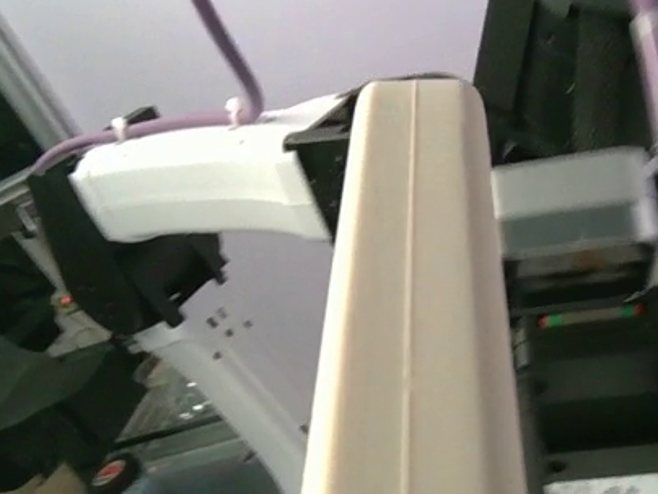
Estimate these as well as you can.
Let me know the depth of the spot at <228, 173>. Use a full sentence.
The camera is separated from the spot at <228, 173> by 361 mm.

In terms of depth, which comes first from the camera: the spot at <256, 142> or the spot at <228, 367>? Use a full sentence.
Of the spot at <256, 142> and the spot at <228, 367>, the one in front from the camera's view is the spot at <256, 142>.

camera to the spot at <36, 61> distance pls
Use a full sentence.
The spot at <36, 61> appears at a camera distance of 786 mm.

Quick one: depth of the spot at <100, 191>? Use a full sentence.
Along the camera's viewing axis, the spot at <100, 191> is 427 mm out.

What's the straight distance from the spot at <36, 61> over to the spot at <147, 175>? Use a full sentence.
Measured point to point, the spot at <36, 61> and the spot at <147, 175> are 463 mm apart.

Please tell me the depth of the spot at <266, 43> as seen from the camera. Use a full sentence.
Relative to the camera, the spot at <266, 43> sits at a depth of 717 mm.

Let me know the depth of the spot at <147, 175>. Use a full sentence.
From the viewpoint of this photo, the spot at <147, 175> is 400 mm away.

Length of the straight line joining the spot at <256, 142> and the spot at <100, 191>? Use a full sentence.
The direct distance between the spot at <256, 142> and the spot at <100, 191> works out to 130 mm.

